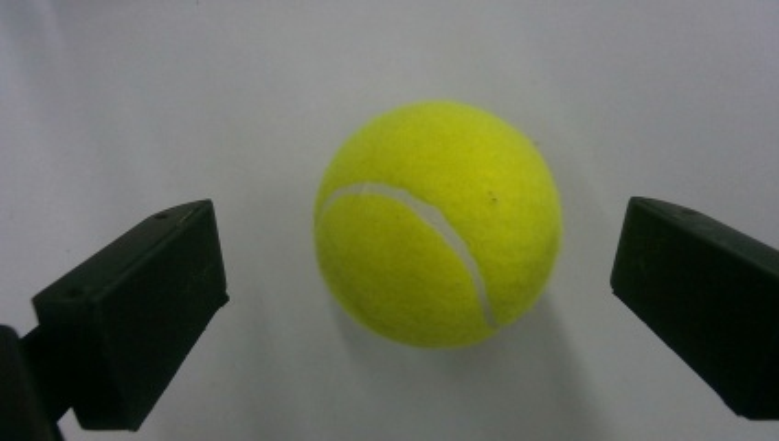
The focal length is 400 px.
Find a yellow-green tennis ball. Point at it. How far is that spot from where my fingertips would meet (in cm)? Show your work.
Where the fingertips would meet: at (420, 243), depth ≈ 11.2 cm
Yellow-green tennis ball: at (440, 225), depth ≈ 8.3 cm
Ahead = object depth - fingertip depth = 8.3 - 11.2 = -2.9 cm
Right of the fingertips ≈ 0.2 cm
Down from the fingertips ≈ -0.6 cm
Distance = √(ahead² + right² + down²) = √((-2.9)² + 0.2² + (-0.6)²) = 3.0 cm
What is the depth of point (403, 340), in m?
0.098
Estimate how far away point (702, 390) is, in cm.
13.3
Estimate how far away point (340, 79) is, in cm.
15.9
